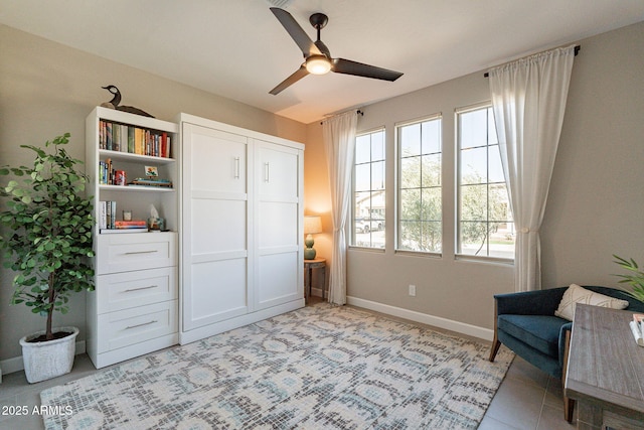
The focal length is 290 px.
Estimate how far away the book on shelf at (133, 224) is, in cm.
268.8
